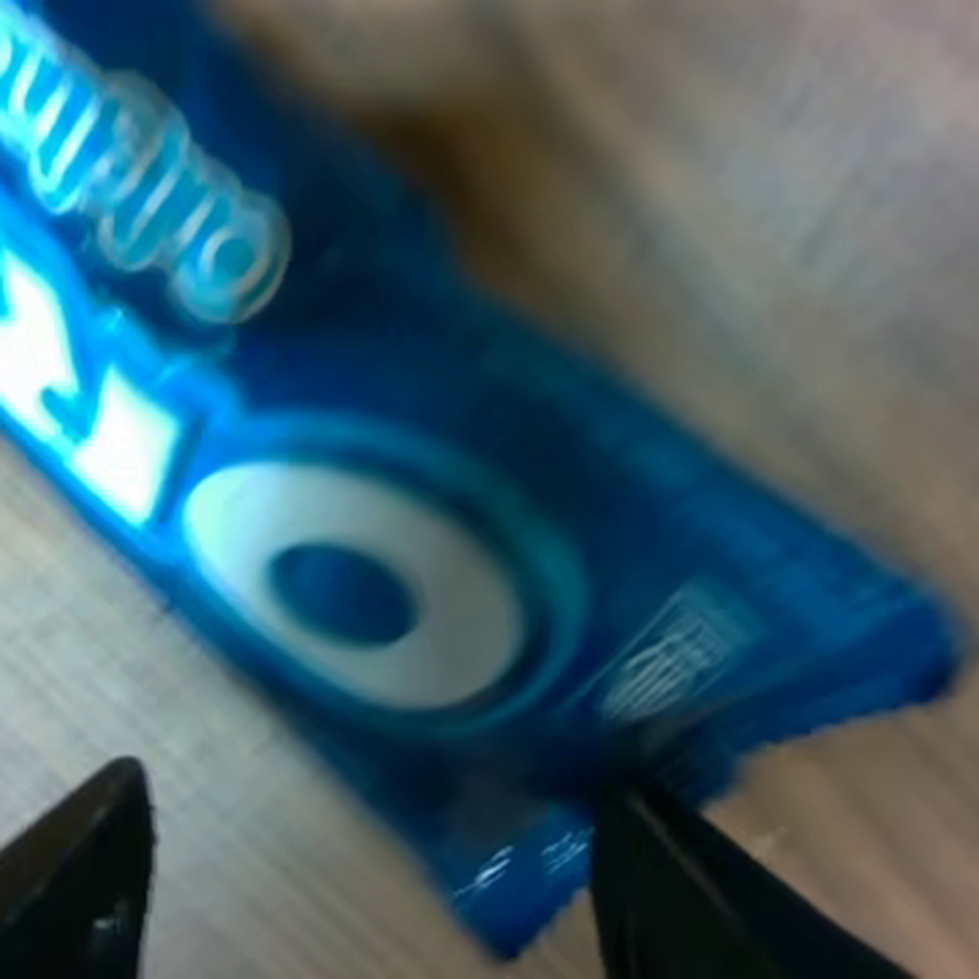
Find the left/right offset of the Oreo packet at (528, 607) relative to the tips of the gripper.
1.3 cm right
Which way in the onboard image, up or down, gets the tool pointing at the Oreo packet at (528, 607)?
up
